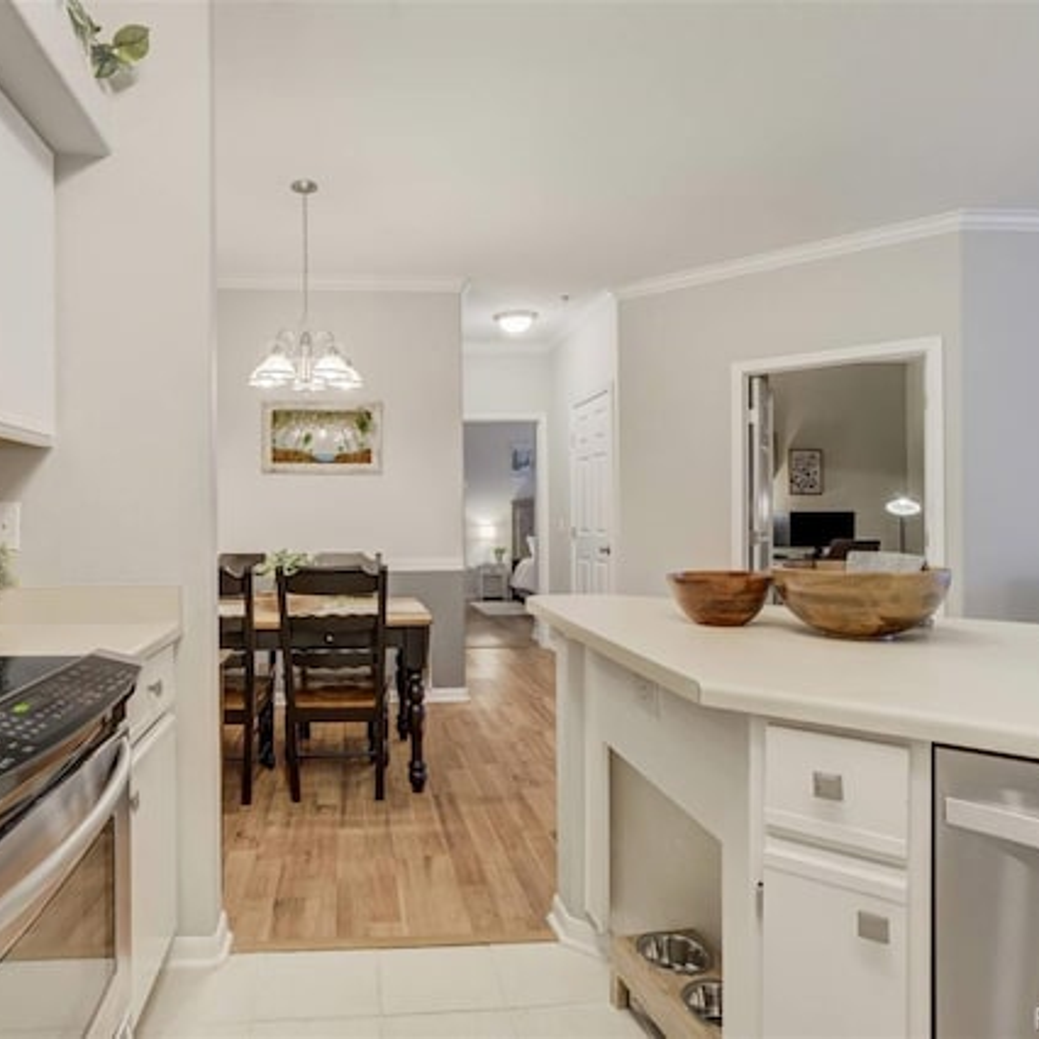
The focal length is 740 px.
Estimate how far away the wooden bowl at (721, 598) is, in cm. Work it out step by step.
Edges: (669, 582), (772, 582)
True size ≈ 21.3 cm
Size in pixels = 772 − 669 = 103 px
Distance from the camera = focal length × true size ÷ size in pixels = 740 × 21.3 ÷ 103 = 153.0 cm
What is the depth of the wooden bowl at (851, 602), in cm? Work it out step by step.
Edges: (775, 587), (948, 587)
True size ≈ 31.5 cm
Size in pixels = 948 − 775 = 173 px
Distance from the camera = focal length × true size ÷ size in pixels = 740 × 31.5 ÷ 173 = 134.7 cm
